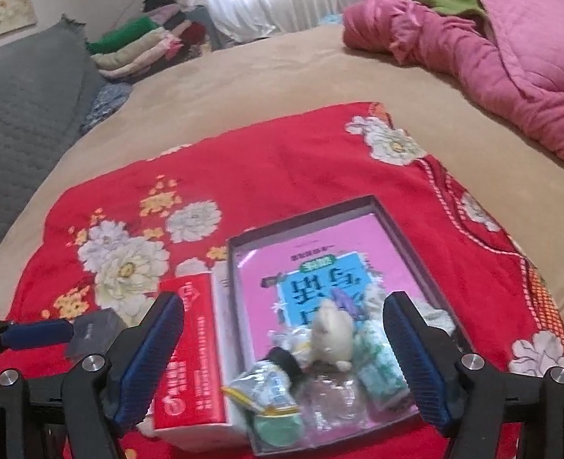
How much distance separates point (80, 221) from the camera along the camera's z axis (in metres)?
0.656

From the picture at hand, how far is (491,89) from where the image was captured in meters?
0.567

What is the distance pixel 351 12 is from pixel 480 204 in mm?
925

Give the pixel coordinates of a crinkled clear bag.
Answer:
(336, 397)

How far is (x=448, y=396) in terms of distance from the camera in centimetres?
6.8

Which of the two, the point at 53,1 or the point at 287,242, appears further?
the point at 53,1

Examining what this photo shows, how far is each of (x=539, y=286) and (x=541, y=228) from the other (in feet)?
0.394

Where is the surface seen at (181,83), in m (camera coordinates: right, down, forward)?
(-0.459, -0.651, 1.321)

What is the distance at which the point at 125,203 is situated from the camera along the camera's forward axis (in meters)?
0.664

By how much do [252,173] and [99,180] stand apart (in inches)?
17.34

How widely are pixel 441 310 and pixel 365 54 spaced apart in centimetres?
105.4

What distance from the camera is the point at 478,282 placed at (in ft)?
1.102

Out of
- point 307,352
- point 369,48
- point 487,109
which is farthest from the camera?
point 369,48

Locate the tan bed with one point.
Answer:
(293, 69)

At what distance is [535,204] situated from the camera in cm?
39.4

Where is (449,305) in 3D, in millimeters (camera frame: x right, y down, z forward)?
(174, 82, 304)

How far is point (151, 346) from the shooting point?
89 mm

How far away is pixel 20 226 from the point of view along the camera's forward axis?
0.748 metres

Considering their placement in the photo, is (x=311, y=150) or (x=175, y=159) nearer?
(x=311, y=150)
